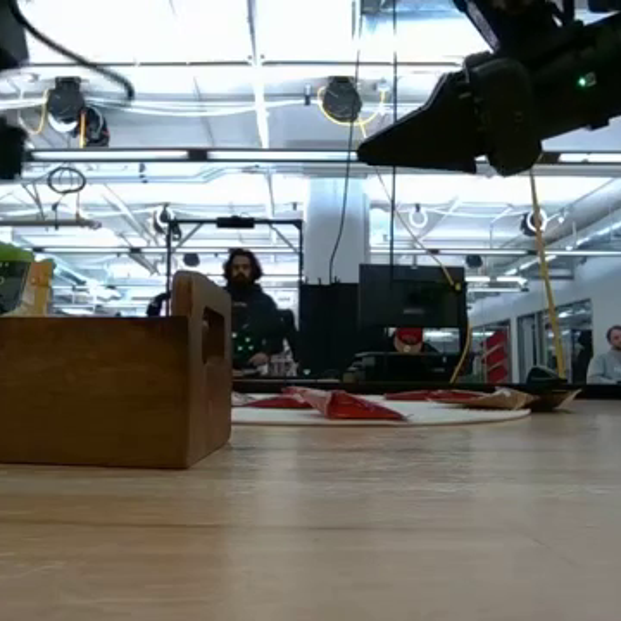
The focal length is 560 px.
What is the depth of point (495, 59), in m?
0.263
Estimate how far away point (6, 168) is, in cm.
40.4
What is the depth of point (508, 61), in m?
0.262
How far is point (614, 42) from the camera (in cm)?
30.6
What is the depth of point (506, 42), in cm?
26.0
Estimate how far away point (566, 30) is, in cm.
31.1
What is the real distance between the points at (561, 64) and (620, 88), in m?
0.035
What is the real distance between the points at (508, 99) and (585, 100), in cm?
8.5
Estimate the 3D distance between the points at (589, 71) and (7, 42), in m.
0.350
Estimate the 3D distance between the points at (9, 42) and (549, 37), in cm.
32.7
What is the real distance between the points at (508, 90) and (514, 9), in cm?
8.3
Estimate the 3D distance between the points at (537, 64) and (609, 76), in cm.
3.8
